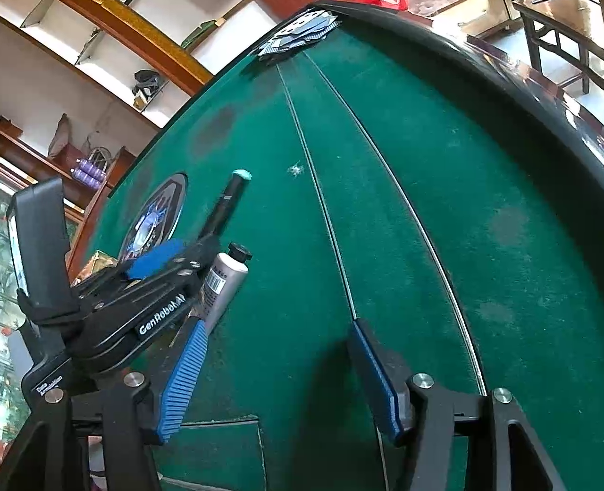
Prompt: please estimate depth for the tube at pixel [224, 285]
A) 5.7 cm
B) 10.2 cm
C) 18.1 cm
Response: C

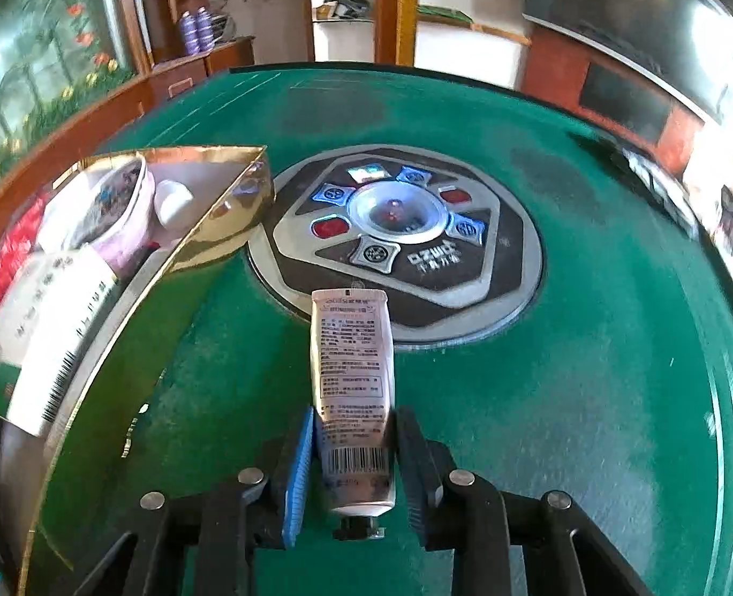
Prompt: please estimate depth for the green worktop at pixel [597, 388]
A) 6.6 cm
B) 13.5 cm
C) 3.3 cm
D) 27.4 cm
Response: B

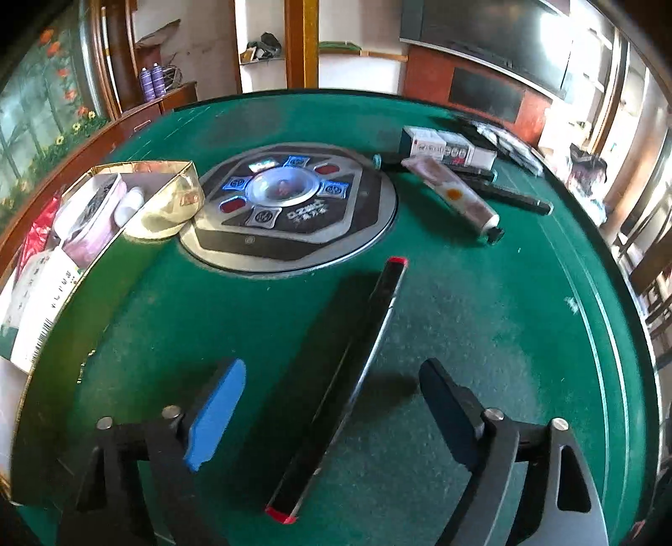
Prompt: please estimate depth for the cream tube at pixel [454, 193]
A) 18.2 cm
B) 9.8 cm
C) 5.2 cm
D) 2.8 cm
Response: A

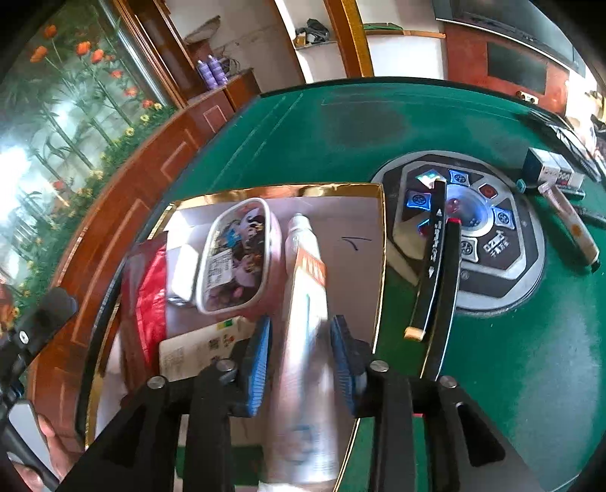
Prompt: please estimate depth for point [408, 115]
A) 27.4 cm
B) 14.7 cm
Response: A

